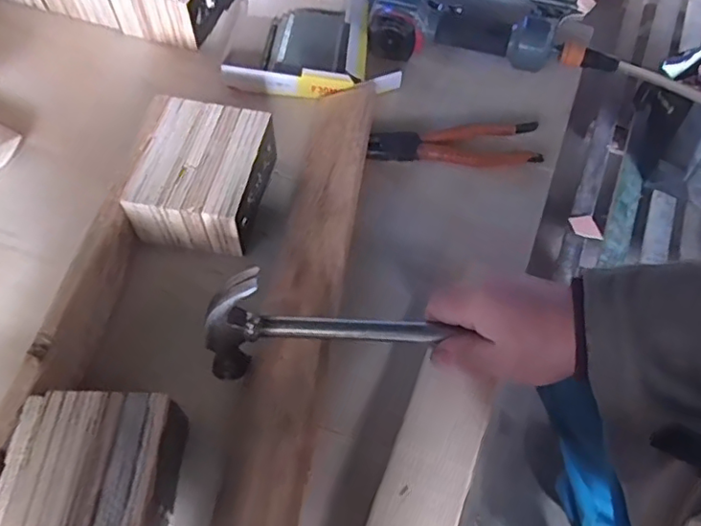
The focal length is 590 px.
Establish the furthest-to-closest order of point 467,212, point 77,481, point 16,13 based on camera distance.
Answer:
point 16,13 → point 467,212 → point 77,481

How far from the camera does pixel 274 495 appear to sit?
0.399 meters

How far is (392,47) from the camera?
2.122 feet

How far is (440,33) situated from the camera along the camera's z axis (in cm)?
64.8

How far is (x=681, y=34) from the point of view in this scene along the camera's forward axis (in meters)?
1.558

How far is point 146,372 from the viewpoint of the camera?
19.14 inches

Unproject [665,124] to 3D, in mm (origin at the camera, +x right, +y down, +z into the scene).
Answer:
(652, -288, 1164)

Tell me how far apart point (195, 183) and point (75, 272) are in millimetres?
113

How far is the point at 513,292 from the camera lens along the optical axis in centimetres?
41.7

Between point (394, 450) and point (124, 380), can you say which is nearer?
point (394, 450)

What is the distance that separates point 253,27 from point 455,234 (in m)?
0.353

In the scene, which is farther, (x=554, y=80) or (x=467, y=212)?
(x=554, y=80)

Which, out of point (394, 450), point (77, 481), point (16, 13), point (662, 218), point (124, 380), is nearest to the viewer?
point (77, 481)

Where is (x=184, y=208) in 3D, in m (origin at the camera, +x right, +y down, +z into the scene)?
(-0.130, -0.044, 0.489)

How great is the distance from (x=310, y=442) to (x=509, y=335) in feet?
0.507

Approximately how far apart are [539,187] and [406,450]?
29.1cm

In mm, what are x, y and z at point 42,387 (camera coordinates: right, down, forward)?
(-202, 82, 421)

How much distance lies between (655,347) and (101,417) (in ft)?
1.164

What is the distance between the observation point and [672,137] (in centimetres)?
118.0

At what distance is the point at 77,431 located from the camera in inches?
15.74

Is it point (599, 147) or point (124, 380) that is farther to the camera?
point (599, 147)

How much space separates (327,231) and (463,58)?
28.8 centimetres

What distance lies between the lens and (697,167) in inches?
44.29
